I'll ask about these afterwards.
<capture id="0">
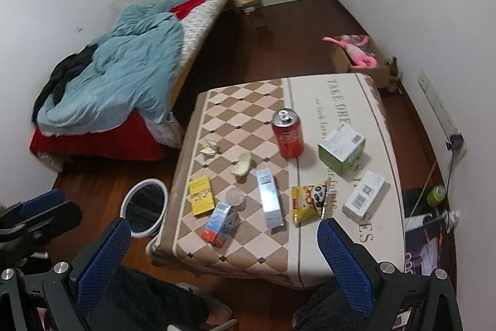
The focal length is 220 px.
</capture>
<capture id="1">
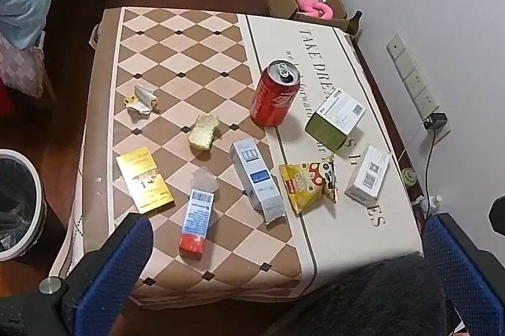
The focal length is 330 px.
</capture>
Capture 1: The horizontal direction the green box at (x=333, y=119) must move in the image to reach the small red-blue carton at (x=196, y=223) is left.
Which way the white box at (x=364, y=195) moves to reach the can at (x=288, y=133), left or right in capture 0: left.
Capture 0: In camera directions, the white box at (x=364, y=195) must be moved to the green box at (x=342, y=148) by 3 centimetres left, 9 centimetres up and 5 centimetres forward.
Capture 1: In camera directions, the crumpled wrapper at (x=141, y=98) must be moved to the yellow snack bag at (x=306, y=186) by 28 centimetres right, 14 centimetres down and 3 centimetres back.
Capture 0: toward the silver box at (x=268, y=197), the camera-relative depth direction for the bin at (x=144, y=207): closer
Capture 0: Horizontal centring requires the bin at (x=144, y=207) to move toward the right.
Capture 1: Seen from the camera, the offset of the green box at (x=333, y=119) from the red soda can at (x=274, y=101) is 10 centimetres right, 3 centimetres down and 4 centimetres forward.
